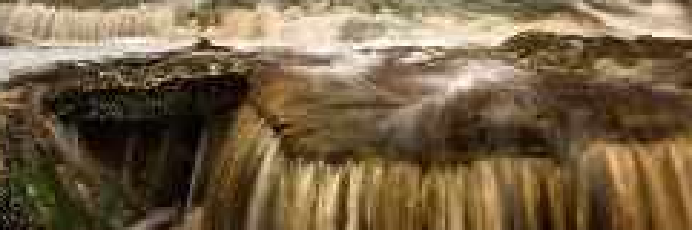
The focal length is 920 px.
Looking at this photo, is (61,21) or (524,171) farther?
(61,21)

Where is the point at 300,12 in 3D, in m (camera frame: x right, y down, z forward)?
(-0.48, -1.10, 10.02)

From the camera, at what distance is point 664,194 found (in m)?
4.05

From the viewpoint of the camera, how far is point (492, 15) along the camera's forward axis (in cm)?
988

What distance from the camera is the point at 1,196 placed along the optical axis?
515cm

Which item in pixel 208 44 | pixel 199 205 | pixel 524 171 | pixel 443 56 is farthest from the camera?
pixel 208 44

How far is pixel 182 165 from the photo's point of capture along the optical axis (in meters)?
5.86

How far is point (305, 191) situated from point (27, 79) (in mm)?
3310

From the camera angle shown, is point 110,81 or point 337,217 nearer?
point 337,217

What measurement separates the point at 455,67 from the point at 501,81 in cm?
95

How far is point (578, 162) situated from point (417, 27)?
573 cm

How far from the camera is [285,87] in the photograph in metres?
5.95

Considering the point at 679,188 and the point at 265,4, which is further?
the point at 265,4

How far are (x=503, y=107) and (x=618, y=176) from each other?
0.98 m

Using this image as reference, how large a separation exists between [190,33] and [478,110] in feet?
18.5

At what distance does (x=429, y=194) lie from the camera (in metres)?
3.91

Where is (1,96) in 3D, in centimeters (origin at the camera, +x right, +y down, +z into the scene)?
(-213, -12, 590)

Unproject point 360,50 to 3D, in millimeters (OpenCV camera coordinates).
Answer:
(138, -576, 8239)

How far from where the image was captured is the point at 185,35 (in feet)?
32.4

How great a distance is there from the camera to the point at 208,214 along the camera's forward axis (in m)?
5.08

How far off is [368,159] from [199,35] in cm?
608

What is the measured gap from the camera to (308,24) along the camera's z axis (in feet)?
32.0

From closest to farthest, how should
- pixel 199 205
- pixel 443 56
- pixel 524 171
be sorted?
1. pixel 524 171
2. pixel 199 205
3. pixel 443 56
